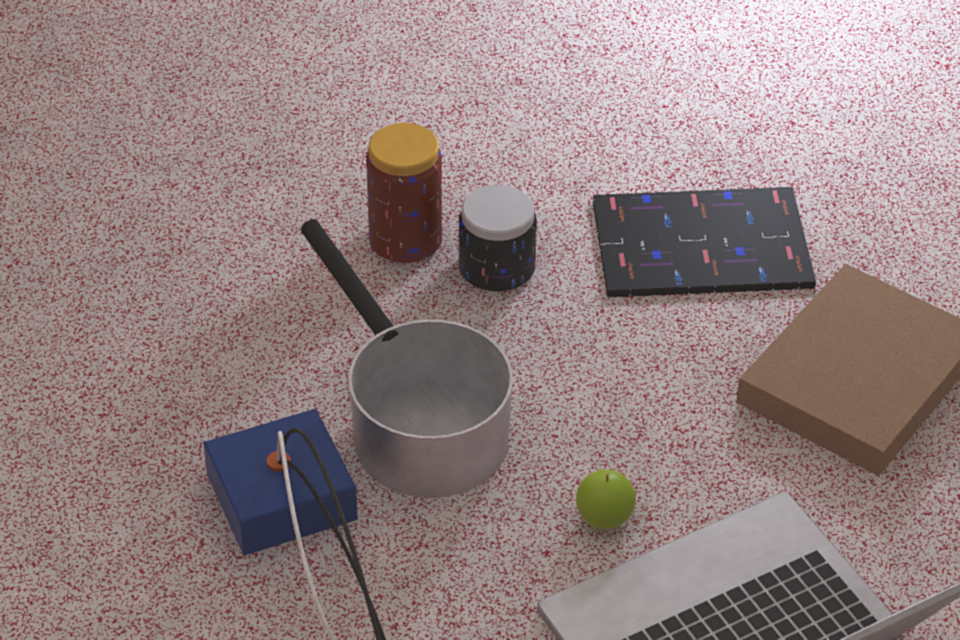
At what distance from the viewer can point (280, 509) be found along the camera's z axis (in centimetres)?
228.0

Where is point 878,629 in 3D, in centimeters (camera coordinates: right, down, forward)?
(35.5, 27.6, 202.5)

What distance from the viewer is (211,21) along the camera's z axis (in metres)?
2.93

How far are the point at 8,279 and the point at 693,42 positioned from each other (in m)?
0.92

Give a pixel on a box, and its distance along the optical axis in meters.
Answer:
(857, 369), 2.445 meters

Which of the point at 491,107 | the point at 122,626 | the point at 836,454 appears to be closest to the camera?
the point at 122,626

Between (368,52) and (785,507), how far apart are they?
2.923 feet

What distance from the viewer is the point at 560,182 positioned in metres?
2.72

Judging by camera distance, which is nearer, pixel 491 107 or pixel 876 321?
pixel 876 321

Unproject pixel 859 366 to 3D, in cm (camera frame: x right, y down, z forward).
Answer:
(40.9, 5.0, 244.8)

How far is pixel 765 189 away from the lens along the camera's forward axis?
2.69 m

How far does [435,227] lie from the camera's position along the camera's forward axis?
2.59 metres

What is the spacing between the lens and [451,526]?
91.98 inches

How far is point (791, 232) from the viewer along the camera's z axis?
103.93 inches

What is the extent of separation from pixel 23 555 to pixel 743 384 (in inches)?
30.52

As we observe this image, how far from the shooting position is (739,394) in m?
2.45

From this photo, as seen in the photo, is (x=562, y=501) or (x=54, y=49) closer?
(x=562, y=501)

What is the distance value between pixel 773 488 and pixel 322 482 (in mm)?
472
